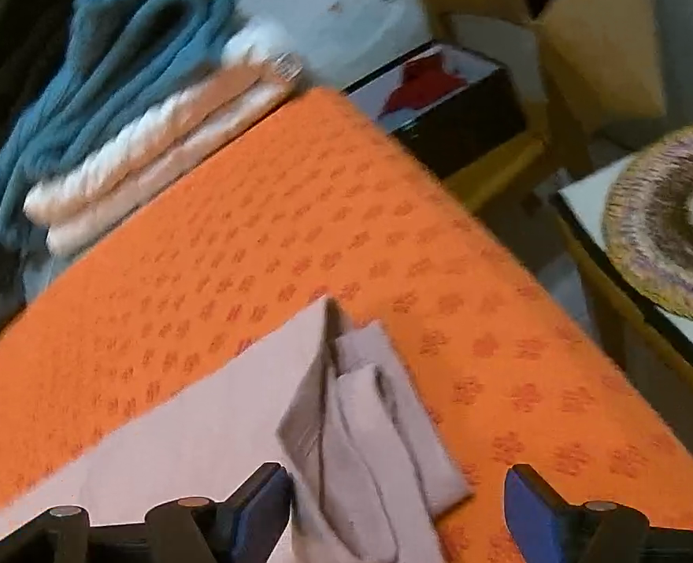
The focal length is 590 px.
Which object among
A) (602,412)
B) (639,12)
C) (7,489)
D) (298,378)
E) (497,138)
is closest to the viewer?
(602,412)

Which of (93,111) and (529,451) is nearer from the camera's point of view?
(529,451)

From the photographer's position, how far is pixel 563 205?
0.719 m

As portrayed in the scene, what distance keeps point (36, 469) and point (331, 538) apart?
236mm

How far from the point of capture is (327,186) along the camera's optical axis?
34.4 cm

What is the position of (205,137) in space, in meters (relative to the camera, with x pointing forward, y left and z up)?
(0.464, 0.117, 0.119)

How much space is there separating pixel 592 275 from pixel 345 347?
543mm

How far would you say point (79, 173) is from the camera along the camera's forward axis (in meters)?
0.453

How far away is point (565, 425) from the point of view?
6.76 inches

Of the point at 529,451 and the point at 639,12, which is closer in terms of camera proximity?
the point at 529,451

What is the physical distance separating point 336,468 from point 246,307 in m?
0.131

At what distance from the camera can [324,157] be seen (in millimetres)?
370

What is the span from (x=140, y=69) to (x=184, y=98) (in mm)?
47

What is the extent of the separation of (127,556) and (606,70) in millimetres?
754

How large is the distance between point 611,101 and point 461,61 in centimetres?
30.4

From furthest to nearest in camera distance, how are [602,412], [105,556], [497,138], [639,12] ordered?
[497,138]
[639,12]
[602,412]
[105,556]

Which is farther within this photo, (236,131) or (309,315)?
(236,131)

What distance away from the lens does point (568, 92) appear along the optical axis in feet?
2.406

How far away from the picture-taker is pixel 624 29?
0.667 meters

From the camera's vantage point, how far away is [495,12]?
2.937 ft

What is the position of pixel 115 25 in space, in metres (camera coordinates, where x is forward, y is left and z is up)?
(0.406, 0.183, 0.203)

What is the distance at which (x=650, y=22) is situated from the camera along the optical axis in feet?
2.386

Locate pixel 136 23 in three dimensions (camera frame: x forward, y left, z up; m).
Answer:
(0.407, 0.166, 0.203)
